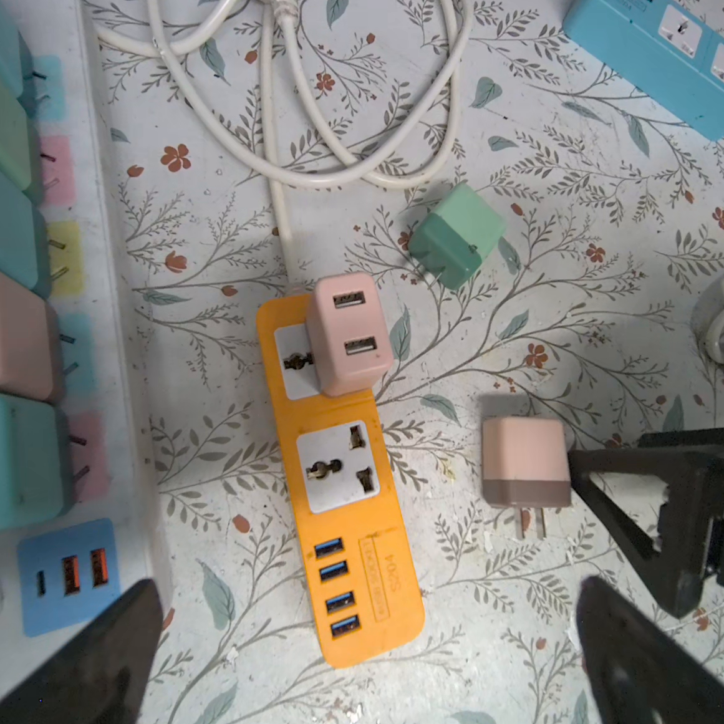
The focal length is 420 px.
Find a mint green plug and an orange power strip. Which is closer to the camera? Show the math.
Mint green plug: pixel (459, 239), depth ≈ 24.1 cm
Orange power strip: pixel (339, 480), depth ≈ 19.5 cm
Compare the depths: 19.5 < 24.1
Answer: orange power strip
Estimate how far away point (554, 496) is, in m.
0.224
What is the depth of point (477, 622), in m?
0.225
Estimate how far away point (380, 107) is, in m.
0.281
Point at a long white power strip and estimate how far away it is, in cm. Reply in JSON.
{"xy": [96, 183], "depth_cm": 20.0}
